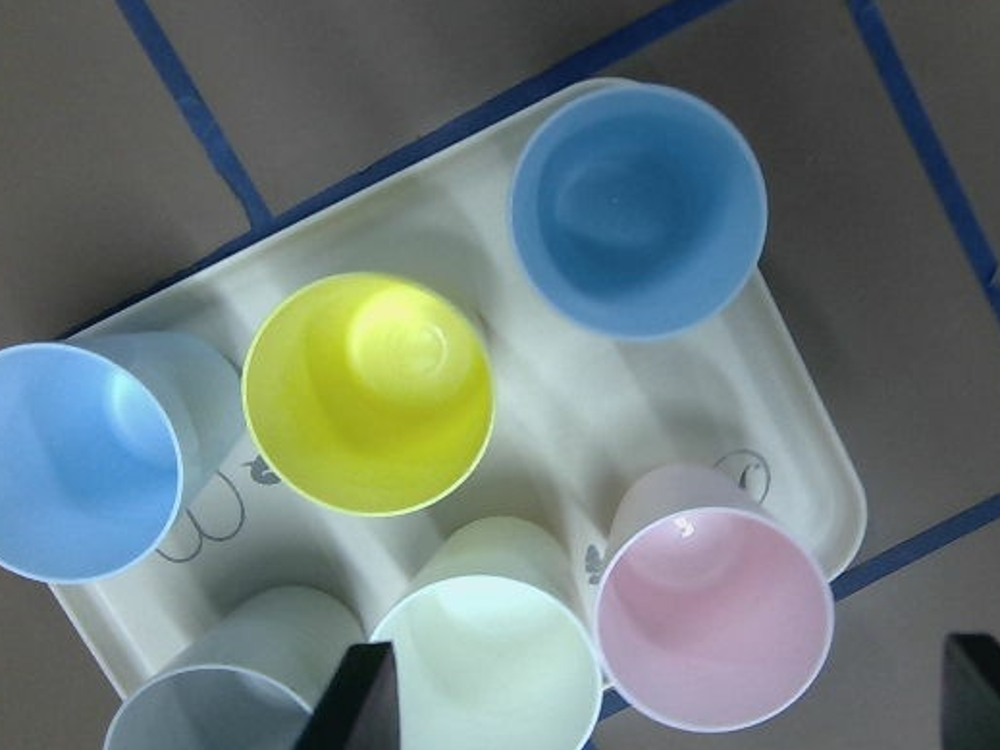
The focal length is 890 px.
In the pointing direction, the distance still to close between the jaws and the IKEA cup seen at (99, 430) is 17.8 cm.
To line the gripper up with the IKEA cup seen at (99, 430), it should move 20.2 cm to the left and 0.2 cm up.
